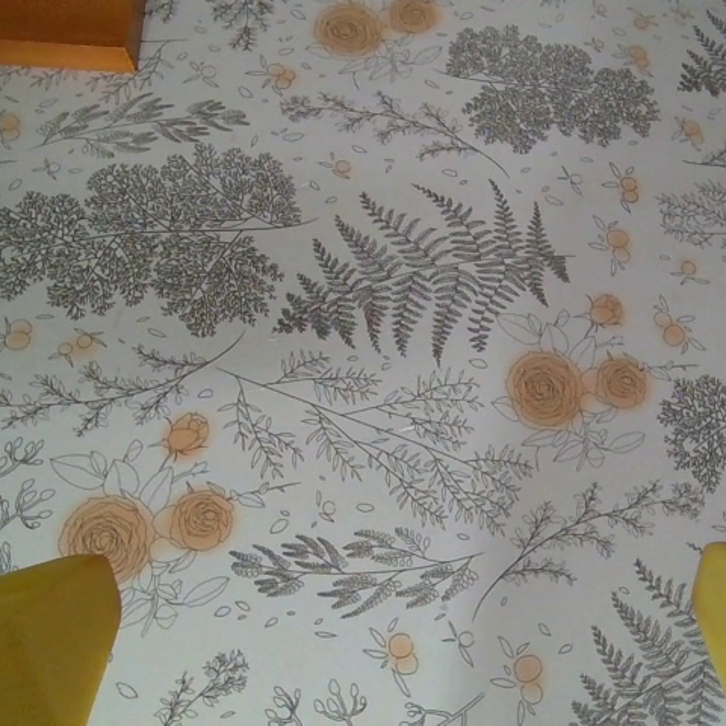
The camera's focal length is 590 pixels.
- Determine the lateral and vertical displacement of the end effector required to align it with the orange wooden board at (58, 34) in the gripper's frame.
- To line the gripper up with the orange wooden board at (58, 34) in its own frame, it should move 7.0 in left and 3.7 in up.
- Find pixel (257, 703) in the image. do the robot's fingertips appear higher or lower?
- In the image, the robot's fingertips appear higher than pixel (257, 703).
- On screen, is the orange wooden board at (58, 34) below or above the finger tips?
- The orange wooden board at (58, 34) appears above the finger tips in the frame.
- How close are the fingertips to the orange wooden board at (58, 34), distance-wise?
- Around 13.5 in to the orange wooden board at (58, 34).
